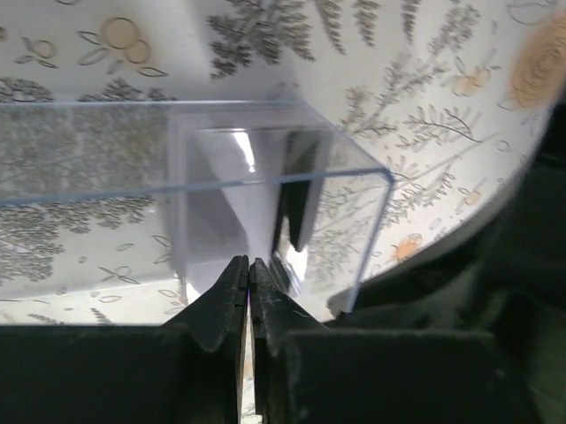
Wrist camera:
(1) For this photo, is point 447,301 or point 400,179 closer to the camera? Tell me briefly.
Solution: Looks like point 447,301.
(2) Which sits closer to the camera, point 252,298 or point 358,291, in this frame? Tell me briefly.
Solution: I'd say point 252,298.
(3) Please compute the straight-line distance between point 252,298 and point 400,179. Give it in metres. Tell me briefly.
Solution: 0.125m or so.
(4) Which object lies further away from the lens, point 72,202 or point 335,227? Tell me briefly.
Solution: I'd go with point 335,227.
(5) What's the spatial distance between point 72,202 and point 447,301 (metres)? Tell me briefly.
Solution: They're about 0.138m apart.
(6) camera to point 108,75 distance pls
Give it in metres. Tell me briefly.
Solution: It's 0.127m away.
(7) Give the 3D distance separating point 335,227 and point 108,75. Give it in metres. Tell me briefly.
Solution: About 0.109m.
